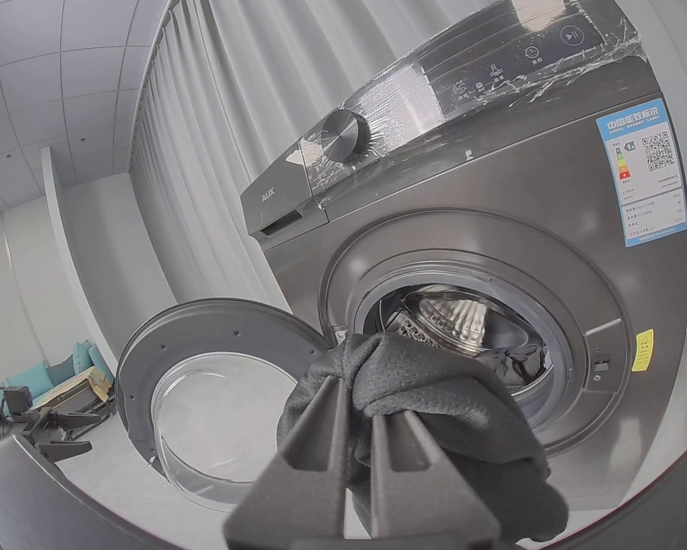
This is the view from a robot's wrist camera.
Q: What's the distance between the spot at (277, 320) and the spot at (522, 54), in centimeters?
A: approx. 45.1 cm
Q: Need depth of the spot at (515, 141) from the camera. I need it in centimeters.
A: approx. 16.1 cm
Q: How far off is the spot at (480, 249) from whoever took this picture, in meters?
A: approx. 0.232 m
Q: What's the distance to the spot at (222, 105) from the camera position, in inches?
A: approx. 42.7 in
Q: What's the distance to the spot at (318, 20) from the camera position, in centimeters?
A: approx. 65.3 cm
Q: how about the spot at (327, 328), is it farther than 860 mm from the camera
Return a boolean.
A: false
